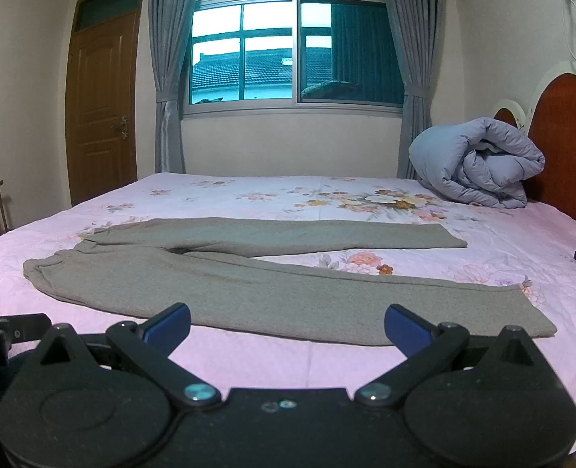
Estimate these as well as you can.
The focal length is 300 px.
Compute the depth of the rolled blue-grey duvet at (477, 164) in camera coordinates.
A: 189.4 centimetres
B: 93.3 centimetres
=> B
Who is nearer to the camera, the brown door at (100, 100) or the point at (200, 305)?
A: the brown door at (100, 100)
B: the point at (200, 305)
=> B
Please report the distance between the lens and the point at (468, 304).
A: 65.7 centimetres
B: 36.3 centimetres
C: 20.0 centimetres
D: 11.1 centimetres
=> B
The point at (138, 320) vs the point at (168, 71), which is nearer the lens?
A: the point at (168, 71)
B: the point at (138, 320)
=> B
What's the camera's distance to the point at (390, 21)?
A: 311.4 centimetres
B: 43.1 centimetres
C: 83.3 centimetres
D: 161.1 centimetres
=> D
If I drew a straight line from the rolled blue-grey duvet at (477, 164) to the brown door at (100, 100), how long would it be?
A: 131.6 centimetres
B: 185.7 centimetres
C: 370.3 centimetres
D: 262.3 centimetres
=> D
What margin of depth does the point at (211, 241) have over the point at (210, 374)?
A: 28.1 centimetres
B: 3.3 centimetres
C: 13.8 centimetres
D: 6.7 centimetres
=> A
